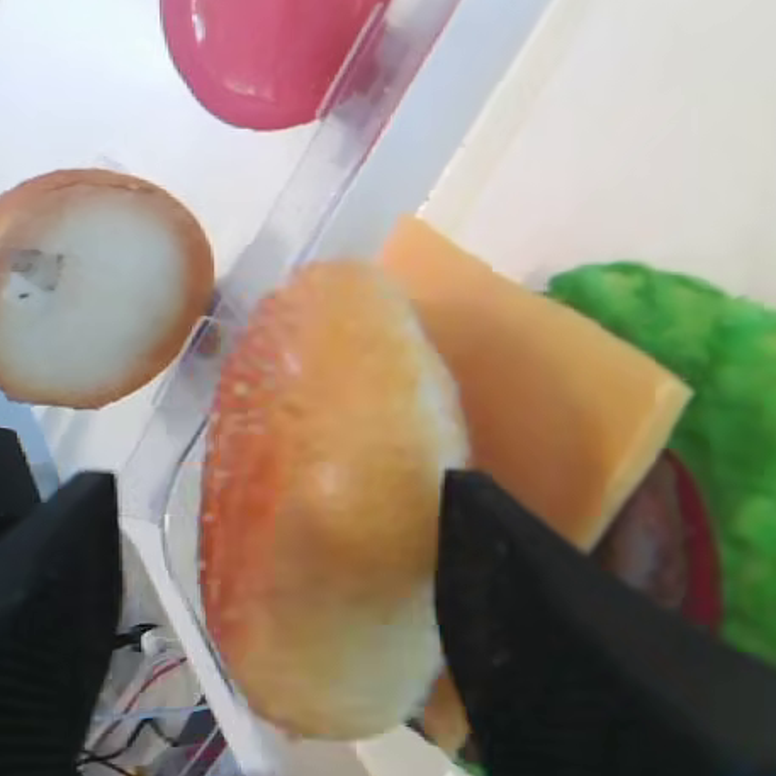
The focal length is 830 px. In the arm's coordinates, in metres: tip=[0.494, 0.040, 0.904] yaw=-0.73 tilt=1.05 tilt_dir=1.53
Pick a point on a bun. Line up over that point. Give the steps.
Bun: at (326, 500)
Where the gripper would land: (287, 526)
Error right in the picture ≈ 0.006 m
Error up in the picture ≈ 0.004 m
Picture right, in the arm's axes = (cos(yaw), sin(yaw)) = (cos(-0.73), sin(-0.73)) = (0.745, -0.667)
Picture up, in the arm's axes = (-sin(yaw), cos(yaw)) = (0.667, 0.745)
Move = error right * picture right + error up * picture up = 0.006 * (0.745, -0.667) + 0.004 * (0.667, 0.745) = (0.007, -0.001) m
Target = tip + move = (0.494, 0.040) + (0.007, -0.001) = (0.501, 0.039) m
Distance to move = sqrt(0.007^2 + (-0.001)^2) = 0.007 m
Lined up to begin with (within 0.02 m)? 0.007 < 0.02, so yes
